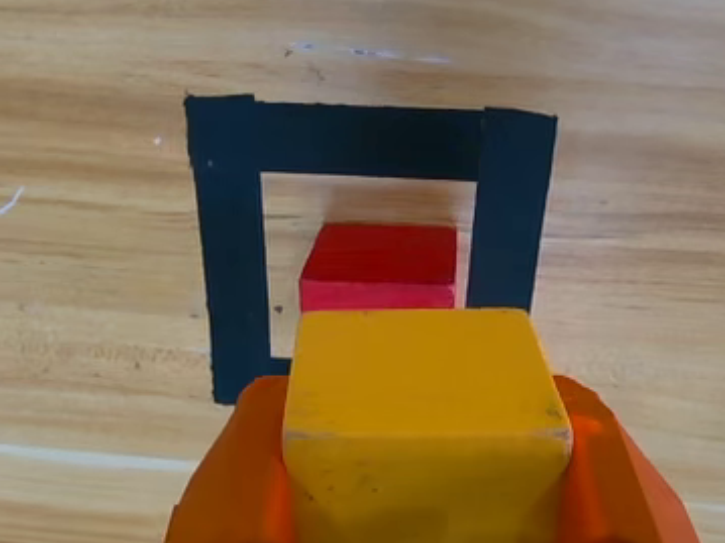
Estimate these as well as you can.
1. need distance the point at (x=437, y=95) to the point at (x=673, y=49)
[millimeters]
61mm
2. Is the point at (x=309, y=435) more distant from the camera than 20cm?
no
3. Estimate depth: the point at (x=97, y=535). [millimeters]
305mm
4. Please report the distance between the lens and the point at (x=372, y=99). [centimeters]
22.1cm
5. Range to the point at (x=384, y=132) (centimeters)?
22.4cm
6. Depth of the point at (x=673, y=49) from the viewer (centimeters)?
20.6cm
